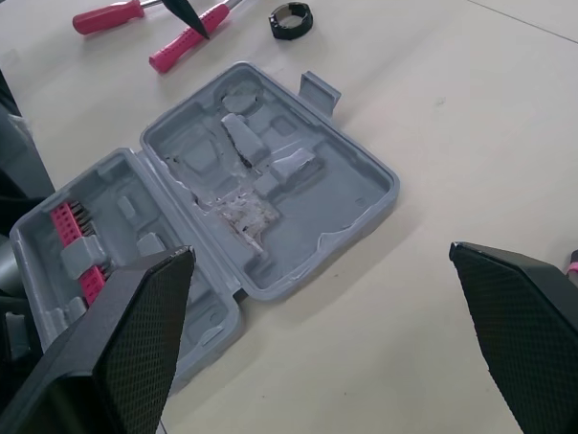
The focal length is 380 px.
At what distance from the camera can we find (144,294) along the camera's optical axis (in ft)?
0.231

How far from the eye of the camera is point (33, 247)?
11.93 inches

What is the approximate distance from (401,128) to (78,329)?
27.3cm

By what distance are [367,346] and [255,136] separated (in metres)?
0.177

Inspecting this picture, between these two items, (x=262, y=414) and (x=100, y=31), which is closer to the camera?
(x=262, y=414)

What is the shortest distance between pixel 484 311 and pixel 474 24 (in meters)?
0.335

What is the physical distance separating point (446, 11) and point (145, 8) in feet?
1.174

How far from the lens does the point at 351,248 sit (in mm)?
249

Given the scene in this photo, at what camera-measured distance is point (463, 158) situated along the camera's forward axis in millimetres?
263

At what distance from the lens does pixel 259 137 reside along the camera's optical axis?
30.7 cm

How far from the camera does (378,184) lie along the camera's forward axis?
25.4 centimetres

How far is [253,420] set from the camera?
0.211m

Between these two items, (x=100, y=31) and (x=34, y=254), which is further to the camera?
(x=100, y=31)

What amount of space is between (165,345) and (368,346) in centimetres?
16.1

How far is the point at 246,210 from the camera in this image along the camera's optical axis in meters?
0.275

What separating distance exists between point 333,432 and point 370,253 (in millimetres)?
106

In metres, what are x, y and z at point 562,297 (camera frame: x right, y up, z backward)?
(0.048, -0.014, -0.066)

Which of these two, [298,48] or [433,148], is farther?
[298,48]

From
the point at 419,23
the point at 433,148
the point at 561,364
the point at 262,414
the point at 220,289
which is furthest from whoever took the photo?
the point at 419,23

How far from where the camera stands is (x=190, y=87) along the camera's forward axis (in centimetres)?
37.9

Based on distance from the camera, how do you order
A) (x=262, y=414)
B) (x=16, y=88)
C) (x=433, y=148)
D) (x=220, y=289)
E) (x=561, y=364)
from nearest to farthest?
(x=561, y=364), (x=262, y=414), (x=220, y=289), (x=433, y=148), (x=16, y=88)

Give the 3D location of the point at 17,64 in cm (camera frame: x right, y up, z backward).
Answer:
(-34.9, 19.6, -48.3)

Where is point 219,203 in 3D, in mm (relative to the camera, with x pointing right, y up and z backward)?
(-52, 10, -286)
